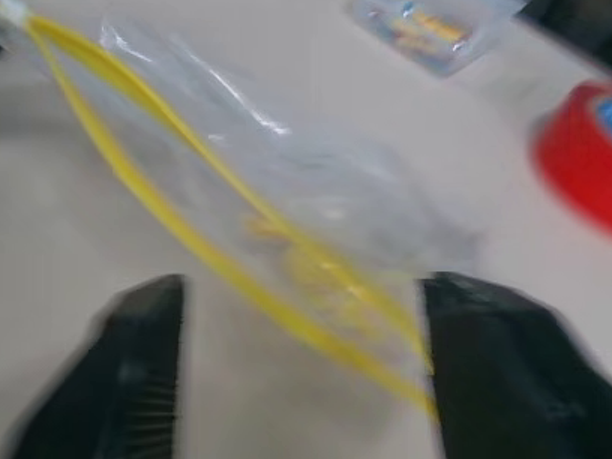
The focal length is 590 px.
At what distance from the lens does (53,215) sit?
0.212 m

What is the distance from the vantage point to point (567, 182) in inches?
14.64

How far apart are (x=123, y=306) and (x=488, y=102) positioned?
395mm

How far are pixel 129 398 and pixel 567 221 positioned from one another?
1.129 ft

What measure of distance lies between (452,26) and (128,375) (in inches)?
18.52

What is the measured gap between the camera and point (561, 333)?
76 millimetres

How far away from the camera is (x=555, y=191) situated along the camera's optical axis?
0.377 metres

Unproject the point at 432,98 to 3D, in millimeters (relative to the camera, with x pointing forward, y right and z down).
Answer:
(407, 84, -88)

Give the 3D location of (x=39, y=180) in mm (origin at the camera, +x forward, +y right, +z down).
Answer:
(221, -103, -19)

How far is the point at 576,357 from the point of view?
7.2 cm

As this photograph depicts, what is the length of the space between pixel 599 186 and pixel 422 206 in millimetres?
122

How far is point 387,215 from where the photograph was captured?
0.290m

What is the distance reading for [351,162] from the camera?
0.310 metres

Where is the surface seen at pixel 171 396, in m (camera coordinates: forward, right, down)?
(0.082, -0.019, 0.024)

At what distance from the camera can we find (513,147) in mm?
401

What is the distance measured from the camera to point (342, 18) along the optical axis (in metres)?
0.443

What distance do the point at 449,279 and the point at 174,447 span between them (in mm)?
50
